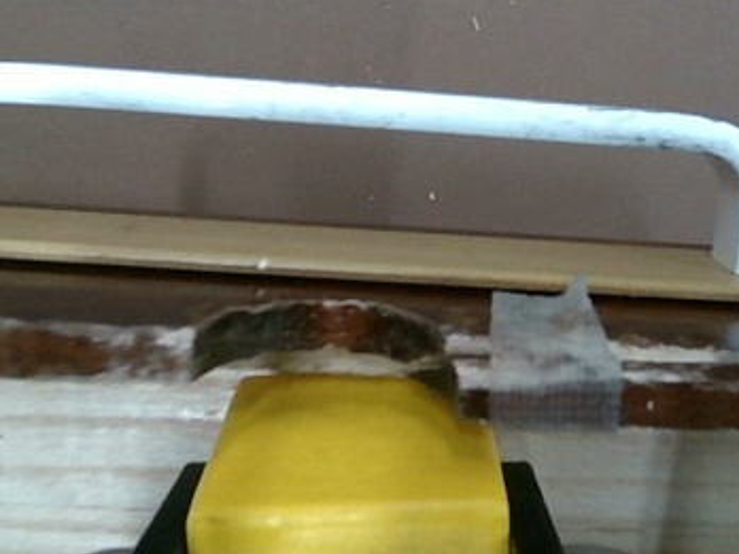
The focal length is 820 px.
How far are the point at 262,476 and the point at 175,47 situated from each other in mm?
190

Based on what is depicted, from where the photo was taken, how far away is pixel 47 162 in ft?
0.98

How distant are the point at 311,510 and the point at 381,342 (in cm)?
2.9

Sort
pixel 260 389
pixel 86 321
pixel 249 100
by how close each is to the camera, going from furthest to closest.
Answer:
pixel 260 389
pixel 249 100
pixel 86 321

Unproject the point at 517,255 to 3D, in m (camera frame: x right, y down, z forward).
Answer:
(0.029, -0.004, 0.161)

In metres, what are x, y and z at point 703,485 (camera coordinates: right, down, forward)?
(0.085, 0.053, 0.209)

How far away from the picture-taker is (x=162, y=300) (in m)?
0.14

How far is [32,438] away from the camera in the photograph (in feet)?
0.66

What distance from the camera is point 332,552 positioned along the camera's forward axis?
5.37 inches

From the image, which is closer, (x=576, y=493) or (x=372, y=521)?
(x=372, y=521)

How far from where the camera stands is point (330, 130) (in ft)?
0.97

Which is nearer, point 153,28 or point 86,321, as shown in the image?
point 86,321

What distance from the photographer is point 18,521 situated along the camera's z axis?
20.8 cm

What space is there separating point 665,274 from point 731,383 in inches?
1.34

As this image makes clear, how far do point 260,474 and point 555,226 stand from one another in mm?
197

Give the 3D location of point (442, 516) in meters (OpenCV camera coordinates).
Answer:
(0.012, 0.038, 0.134)

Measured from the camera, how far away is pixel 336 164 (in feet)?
0.99

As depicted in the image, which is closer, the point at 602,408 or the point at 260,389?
the point at 602,408

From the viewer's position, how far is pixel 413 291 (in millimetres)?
147

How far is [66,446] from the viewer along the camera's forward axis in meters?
0.20

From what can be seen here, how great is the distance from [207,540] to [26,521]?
0.10 m

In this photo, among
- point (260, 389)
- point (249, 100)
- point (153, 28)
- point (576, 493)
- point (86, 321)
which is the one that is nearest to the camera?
point (86, 321)

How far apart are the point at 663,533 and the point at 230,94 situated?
156 mm
